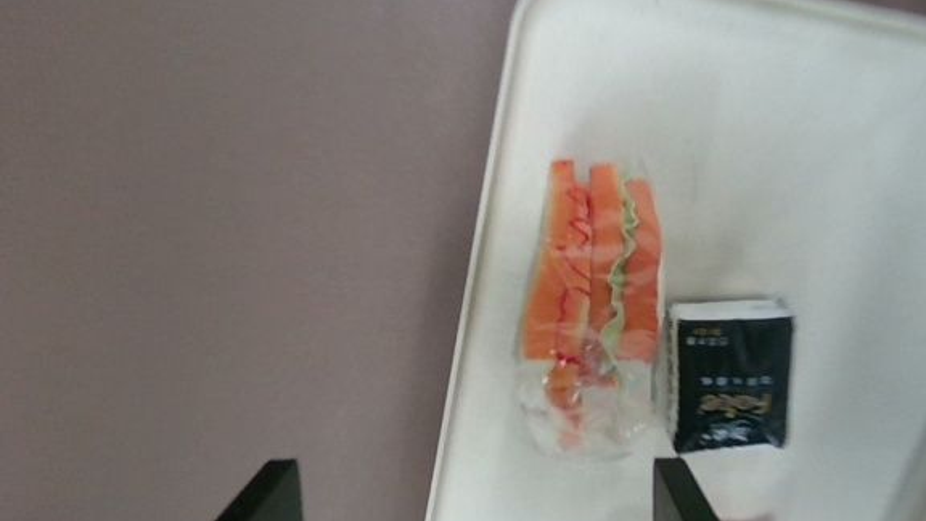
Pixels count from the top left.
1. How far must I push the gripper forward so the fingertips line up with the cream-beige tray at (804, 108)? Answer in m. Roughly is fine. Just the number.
0.13
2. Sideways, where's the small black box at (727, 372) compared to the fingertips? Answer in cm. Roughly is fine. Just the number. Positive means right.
10
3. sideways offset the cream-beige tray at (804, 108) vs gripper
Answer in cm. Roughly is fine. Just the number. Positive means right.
13
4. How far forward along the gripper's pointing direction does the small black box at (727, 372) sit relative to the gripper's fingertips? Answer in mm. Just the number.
123
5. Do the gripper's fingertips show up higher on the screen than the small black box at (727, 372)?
no
